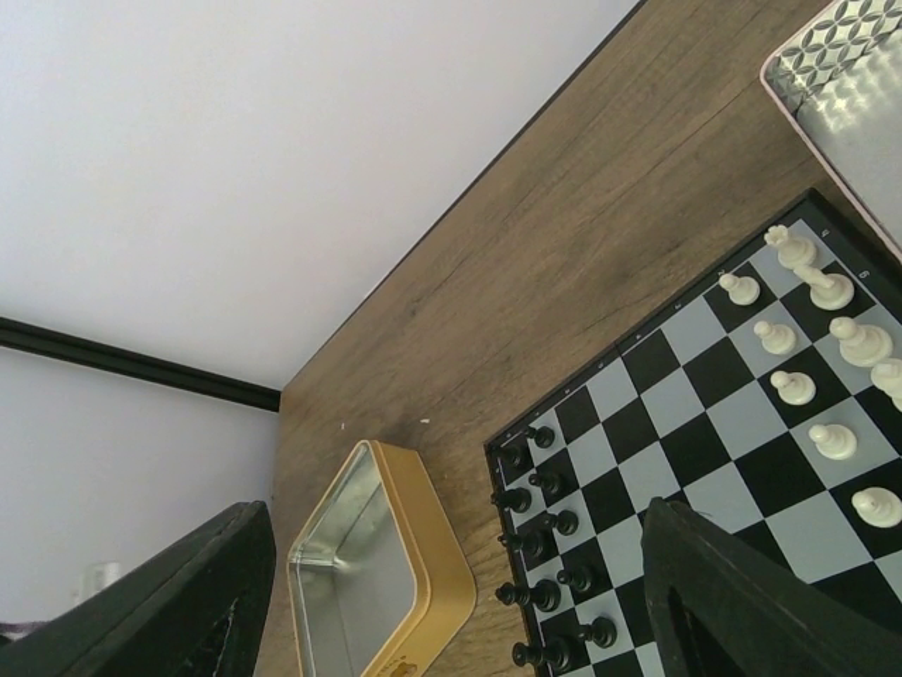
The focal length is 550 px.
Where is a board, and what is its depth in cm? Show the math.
Position in the image: (678, 416)
Endpoints: (491, 477), (892, 405)
Apparent size = √((892 - 491)² + (477 - 405)²) = 407 px
True size ≈ 25.6 cm
Depth = focal length · true size / apparent size = 550 · 25.6 / 407 = 34.6 cm
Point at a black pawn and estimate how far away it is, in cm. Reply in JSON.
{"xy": [515, 499], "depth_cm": 38.3}
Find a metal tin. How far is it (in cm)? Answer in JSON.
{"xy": [381, 578], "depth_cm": 52.7}
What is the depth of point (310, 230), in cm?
68.8
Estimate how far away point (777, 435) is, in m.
0.270
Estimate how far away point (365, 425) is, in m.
0.650
